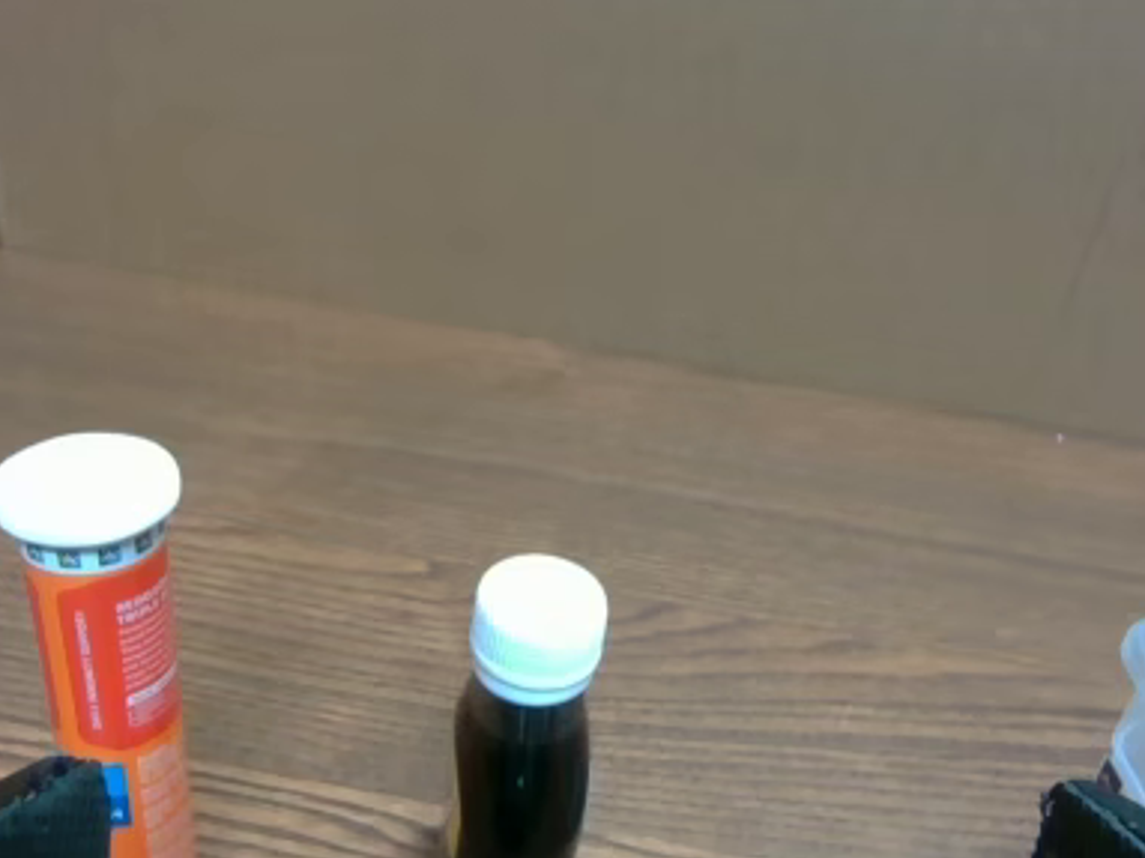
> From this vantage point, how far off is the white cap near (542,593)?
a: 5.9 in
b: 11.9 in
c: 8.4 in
c
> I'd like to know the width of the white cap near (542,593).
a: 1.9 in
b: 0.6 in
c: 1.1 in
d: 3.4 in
c
